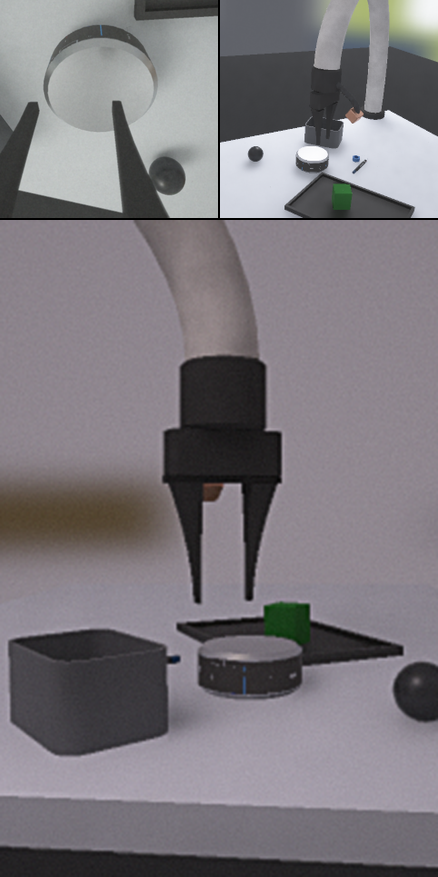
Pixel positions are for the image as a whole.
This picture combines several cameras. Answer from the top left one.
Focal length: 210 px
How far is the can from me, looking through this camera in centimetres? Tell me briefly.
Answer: Along the camera's viewing axis, the can is 14.7 cm out.
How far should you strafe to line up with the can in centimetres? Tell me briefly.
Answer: Measured left/right from the fingertips, the can sits 1.4 cm right.
